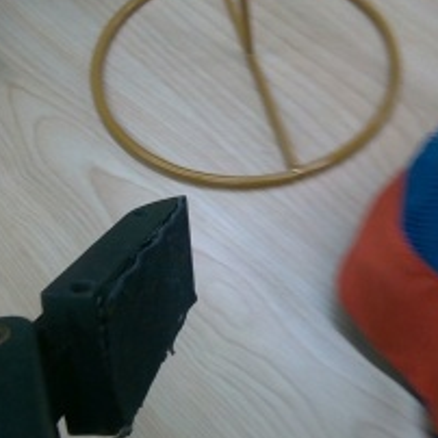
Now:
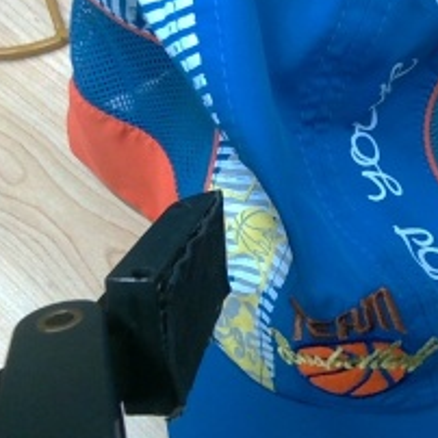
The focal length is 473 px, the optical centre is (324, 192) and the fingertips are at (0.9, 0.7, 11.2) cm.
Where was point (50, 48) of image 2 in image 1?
[280, 183]
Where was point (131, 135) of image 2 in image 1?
out of view
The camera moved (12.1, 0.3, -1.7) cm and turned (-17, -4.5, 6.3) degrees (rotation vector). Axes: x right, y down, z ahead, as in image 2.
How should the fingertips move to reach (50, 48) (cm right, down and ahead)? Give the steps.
In image 1: (280, 183)
Lens distortion: small
Without the rotation = (280, 183) rotated by (17, 4.5, -6.3) degrees = (307, 41)
Parallax in x = 307 - 50 = 257 px
Pixels from centre = 307 - 324 = -17 px
Depth = (focal length × move right - pixels from centre × move ahead) / parallax = (473 × 12.1 - (-17) × (-1.7)) / 257 = (5723.3 - 28.9) / 257 = 5694.4 / 257 = 22.2 cm
Right of the camera = (x - centre x) × depth / focal length = (50 - 324) × 22.2 / 473 = -12.9 cm
Down from the camera = (y - centre y) × depth / focal length = (48 - 192) × 22.2 / 473 = -6.8 cm
Offset = (right, down, depth) - fingertips = (-12.9, -6.8, 22.2) - (0.9, 0.7, 11.2) = (-13.8, -7.5, 11.0) cm
If I closed now, would that point be between the fingertips? no
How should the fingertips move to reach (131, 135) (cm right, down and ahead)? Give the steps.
In image 1: out of view, so can't triangulate
Estimated depth ≈ 16.3 cm
Right of the camera = (x - centre x) × depth / focal length = (131 - 324) × 16.3 / 473 = -6.7 cm
Down from the camera = (y - centre y) × depth / focal length = (135 - 192) × 16.3 / 473 = -2.0 cm
Offset = (right, down, depth) - fingertips = (-6.7, -2.0, 16.3) - (0.9, 0.7, 11.2) = (-7.6, -2.7, 5.1) cm
If I closed now, would that point be between the fingertips? no
